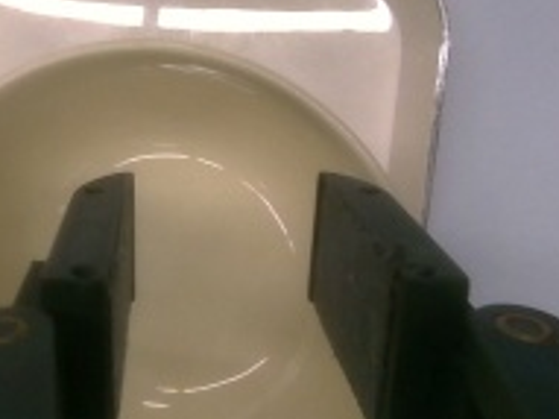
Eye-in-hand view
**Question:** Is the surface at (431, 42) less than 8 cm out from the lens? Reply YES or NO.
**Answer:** NO

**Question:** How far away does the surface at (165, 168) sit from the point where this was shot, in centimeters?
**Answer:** The range from the camera to the surface at (165, 168) is 18.5 cm.

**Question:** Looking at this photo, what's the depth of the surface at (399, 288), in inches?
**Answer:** The surface at (399, 288) is at a depth of 2.9 in.

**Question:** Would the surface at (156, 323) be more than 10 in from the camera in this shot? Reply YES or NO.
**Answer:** NO

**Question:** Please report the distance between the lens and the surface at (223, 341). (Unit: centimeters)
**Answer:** Looking through the camera, the surface at (223, 341) is about 19.0 cm away.

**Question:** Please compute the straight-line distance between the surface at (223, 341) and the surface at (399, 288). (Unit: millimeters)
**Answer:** The distance of the surface at (223, 341) from the surface at (399, 288) is about 124 mm.

